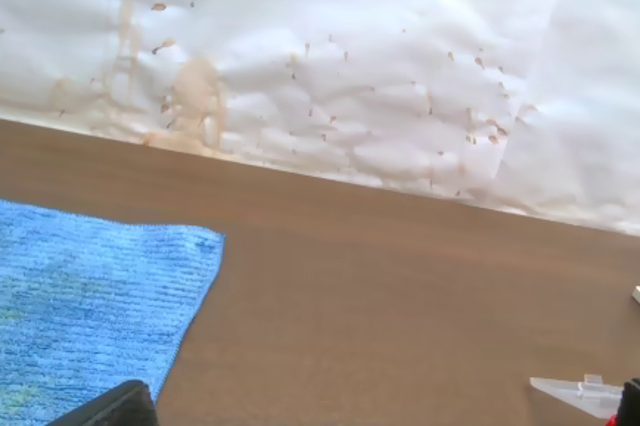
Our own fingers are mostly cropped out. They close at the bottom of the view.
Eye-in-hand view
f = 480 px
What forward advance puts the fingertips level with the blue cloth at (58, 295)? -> About 18.8 cm.
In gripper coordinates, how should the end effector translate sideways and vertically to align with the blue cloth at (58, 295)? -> Left by 23.1 cm, down by 11.0 cm.
